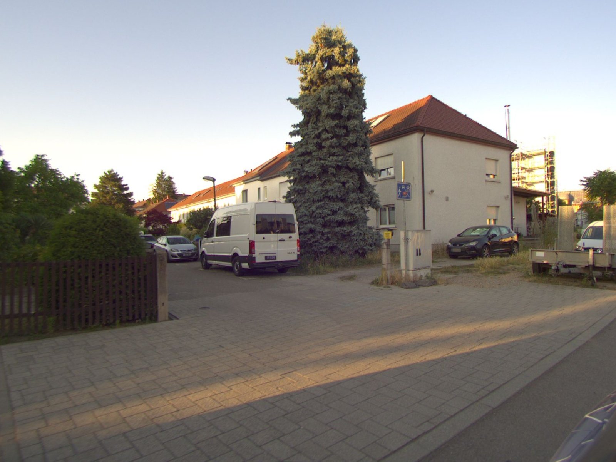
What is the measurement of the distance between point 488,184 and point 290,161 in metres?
12.0

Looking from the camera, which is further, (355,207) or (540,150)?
(540,150)

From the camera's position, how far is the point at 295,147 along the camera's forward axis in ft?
56.2

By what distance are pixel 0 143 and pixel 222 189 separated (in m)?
41.9

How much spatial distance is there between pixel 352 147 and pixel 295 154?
2588 mm

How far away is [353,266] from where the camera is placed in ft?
49.7

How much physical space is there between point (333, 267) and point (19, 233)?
9.85 m

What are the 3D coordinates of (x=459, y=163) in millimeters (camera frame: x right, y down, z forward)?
(7986, -3414, 20527)

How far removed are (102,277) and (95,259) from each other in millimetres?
348

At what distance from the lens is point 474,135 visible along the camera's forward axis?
21002mm

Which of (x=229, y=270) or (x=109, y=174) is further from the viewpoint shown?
(x=109, y=174)

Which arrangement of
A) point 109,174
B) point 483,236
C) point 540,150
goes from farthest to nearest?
point 109,174
point 540,150
point 483,236

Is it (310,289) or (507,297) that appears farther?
(310,289)

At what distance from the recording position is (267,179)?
31.8 metres

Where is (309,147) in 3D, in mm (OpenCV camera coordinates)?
(55, -3492, 16578)

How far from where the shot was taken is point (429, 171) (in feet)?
62.7

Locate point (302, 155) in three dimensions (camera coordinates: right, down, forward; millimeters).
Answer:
(-268, -3237, 17033)

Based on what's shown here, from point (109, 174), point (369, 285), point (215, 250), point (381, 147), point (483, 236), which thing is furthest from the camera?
point (109, 174)

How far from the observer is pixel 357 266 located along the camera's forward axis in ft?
49.6

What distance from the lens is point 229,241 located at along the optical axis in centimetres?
1395

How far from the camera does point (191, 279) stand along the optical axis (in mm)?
12494

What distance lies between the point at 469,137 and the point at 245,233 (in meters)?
14.3

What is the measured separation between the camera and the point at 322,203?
1606 centimetres
